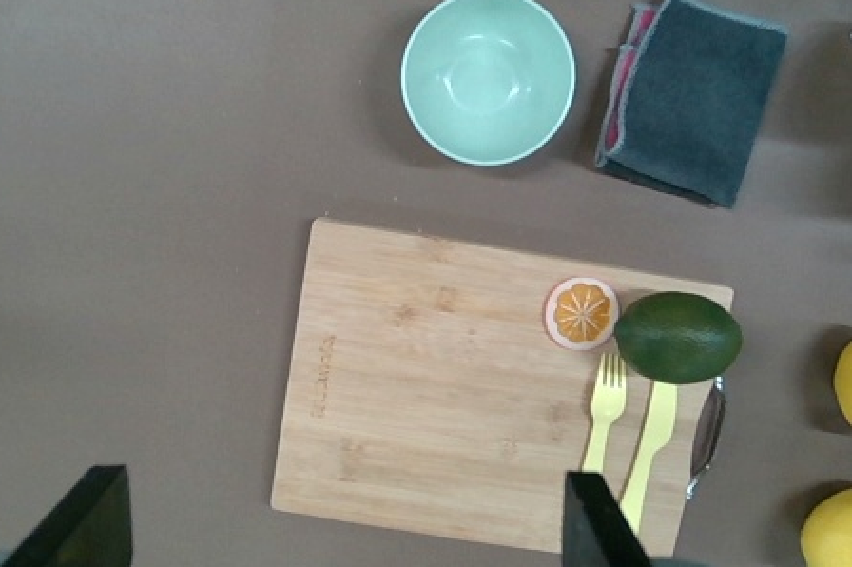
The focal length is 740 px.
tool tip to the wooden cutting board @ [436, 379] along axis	40.0 cm.
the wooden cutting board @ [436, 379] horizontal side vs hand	Right.
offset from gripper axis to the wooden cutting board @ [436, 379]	Right 4.1 cm / down 11.2 cm.
